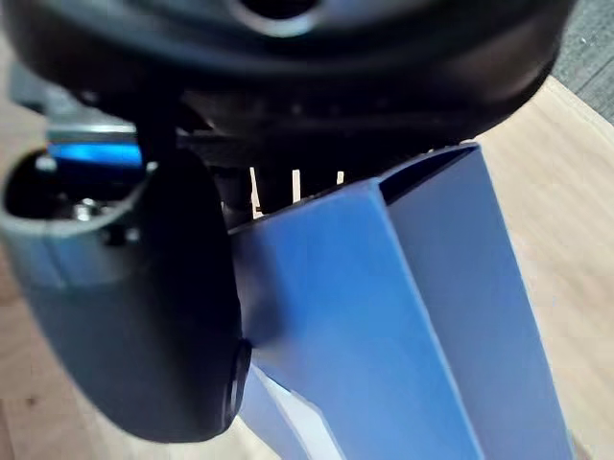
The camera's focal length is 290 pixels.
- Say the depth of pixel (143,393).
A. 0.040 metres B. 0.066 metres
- B
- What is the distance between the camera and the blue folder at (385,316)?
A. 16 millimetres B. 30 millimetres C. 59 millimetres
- C
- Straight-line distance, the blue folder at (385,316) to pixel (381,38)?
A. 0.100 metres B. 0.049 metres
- B
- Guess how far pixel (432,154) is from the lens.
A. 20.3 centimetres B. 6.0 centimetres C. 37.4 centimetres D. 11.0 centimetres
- B
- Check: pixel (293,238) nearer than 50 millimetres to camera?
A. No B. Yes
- A
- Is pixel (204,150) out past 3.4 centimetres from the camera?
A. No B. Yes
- B
